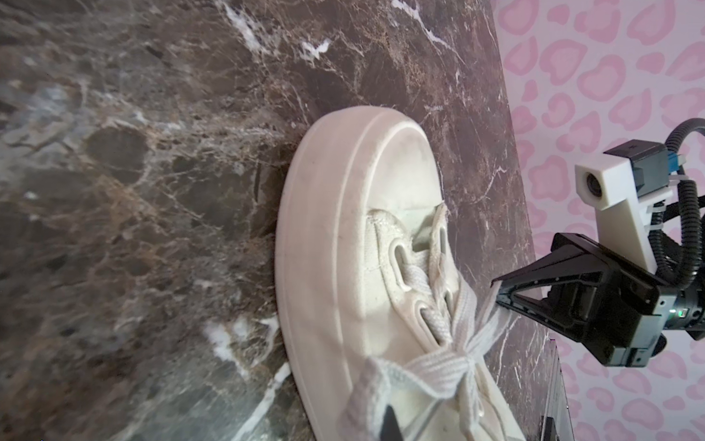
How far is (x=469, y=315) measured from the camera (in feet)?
0.52

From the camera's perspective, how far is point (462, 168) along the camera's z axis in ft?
1.18

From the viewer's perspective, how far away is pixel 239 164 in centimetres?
14.0

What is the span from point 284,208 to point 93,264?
66mm

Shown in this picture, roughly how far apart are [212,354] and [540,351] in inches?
24.71

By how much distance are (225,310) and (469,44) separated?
463 millimetres

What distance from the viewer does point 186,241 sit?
11.8 cm

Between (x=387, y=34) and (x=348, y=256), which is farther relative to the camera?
(x=387, y=34)

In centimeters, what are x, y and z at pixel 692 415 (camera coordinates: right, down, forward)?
(70.0, 37.6, 59.6)

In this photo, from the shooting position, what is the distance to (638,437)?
2.157 feet

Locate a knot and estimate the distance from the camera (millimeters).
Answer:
(469, 360), 136 millimeters

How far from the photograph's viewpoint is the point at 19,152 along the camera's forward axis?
9.0 centimetres

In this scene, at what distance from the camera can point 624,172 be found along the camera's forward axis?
0.21 meters

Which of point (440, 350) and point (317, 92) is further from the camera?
point (317, 92)

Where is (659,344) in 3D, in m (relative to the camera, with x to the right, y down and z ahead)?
(0.251, 0.095, 0.241)

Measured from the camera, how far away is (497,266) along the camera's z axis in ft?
1.36

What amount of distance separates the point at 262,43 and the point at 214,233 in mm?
91

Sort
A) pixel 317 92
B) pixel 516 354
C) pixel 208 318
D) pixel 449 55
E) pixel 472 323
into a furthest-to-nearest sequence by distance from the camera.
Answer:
pixel 516 354 > pixel 449 55 > pixel 317 92 > pixel 472 323 > pixel 208 318
